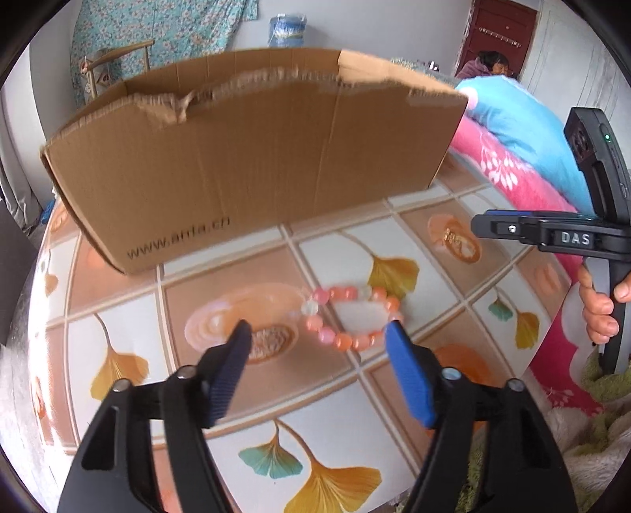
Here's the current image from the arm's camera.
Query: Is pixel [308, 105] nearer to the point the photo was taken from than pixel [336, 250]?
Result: yes
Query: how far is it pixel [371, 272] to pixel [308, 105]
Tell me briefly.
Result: The segment joining pixel [371, 272] and pixel [308, 105] has a length of 11.0 centimetres.
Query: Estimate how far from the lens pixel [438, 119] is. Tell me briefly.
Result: From the viewpoint of this photo, pixel [438, 119] is 14.6 centimetres away.
